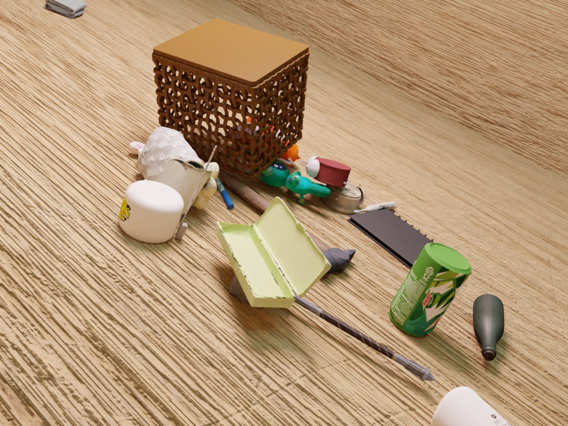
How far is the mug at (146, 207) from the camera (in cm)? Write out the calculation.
Edge pixels: (160, 182), (141, 241)
Actual size across the line of sight ≈ 10.0 cm
Size in pixels = sqrt((160 - 141)^2 + (241 - 182)^2) = 62 px
Focal length ≈ 550 px
Depth = focal length * actual size / size in pixels = 550 * 10.0 / 62 = 88.7 cm
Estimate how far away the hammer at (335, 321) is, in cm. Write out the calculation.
Edge pixels: (231, 281), (430, 369)
Actual size across the line of sight ≈ 32.6 cm
Size in pixels = sqrt((430 - 231)^2 + (369 - 281)^2) = 218 px
Depth = focal length * actual size / size in pixels = 550 * 32.6 / 218 = 82.2 cm
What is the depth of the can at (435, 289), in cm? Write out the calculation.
Edge pixels: (453, 249), (401, 330)
Actual size across the line of sight ≈ 16.1 cm
Size in pixels = sqrt((453 - 401)^2 + (330 - 249)^2) = 96 px
Depth = focal length * actual size / size in pixels = 550 * 16.1 / 96 = 92.2 cm
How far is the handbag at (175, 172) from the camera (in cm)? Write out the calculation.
Edge pixels: (131, 142), (206, 205)
Actual size across the line of sight ≈ 17.9 cm
Size in pixels = sqrt((206 - 131)^2 + (205 - 142)^2) = 98 px
Depth = focal length * actual size / size in pixels = 550 * 17.9 / 98 = 100.5 cm
